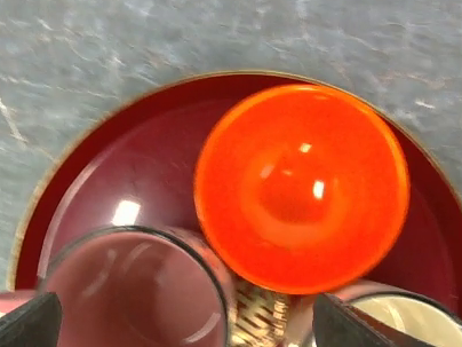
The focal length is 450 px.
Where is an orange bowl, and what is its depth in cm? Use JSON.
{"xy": [301, 188], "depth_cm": 26.4}
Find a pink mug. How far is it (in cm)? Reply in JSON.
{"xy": [145, 293], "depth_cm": 29.9}
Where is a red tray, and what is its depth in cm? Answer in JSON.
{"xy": [136, 159], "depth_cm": 30.5}
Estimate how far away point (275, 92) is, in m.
0.237
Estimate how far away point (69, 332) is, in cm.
21.4
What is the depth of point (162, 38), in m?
0.307
